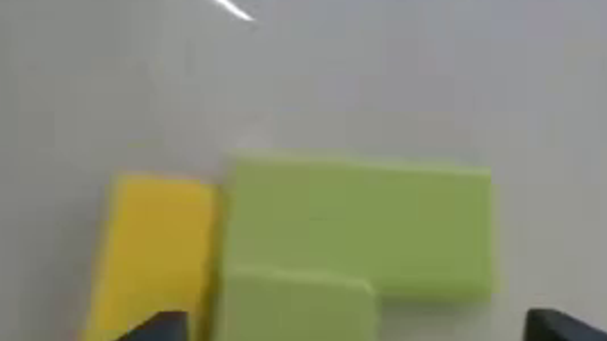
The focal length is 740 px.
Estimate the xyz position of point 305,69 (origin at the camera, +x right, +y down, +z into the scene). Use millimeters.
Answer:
(1, -24, 183)

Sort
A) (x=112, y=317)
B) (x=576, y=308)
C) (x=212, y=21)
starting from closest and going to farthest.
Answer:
1. (x=112, y=317)
2. (x=576, y=308)
3. (x=212, y=21)

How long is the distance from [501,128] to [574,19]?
38 millimetres

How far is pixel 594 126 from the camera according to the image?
0.182 metres

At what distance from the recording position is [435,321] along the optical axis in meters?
0.162

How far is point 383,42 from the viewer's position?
0.186 metres

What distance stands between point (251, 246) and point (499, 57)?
83 millimetres

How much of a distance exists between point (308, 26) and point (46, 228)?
0.259 ft

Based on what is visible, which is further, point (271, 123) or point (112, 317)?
point (271, 123)

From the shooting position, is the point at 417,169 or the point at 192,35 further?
the point at 192,35

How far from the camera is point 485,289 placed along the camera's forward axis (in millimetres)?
152

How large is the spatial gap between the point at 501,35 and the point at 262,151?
0.068 meters

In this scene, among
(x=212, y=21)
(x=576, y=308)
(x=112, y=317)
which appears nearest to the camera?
(x=112, y=317)

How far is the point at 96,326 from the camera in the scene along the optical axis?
0.139 m

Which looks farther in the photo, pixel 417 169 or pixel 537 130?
pixel 537 130

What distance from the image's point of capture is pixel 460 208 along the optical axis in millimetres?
156

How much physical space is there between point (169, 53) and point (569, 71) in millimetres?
99

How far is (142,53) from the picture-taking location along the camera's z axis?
0.181 m

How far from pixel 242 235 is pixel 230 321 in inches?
0.72

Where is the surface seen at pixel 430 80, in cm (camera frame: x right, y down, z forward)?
(3.1, -2.2, 18.3)

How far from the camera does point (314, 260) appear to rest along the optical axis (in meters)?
0.149

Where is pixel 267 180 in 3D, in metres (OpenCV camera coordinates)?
(-0.007, 0.002, 0.154)

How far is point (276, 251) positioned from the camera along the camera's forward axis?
0.149 m
